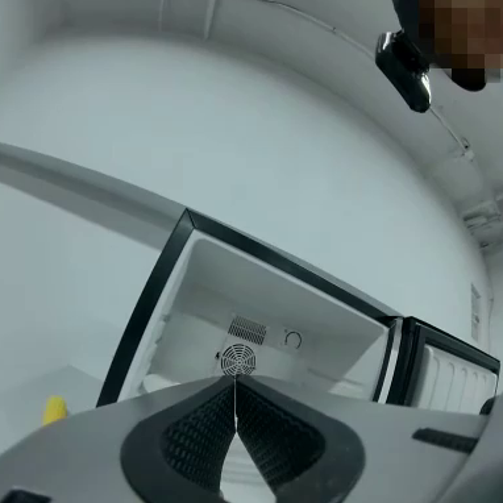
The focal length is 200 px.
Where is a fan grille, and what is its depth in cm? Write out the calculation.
Position in the image: (240, 358)
Opposite edges: (221, 359), (254, 359)
Size in the image = 254 - 221 = 33 px
True size ≈ 7.4 cm
Depth = focal length · true size / size in the image = 200 · 7.4 / 33 = 44.8 cm
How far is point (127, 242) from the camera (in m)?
0.76
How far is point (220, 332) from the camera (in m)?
0.43
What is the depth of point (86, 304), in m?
0.68
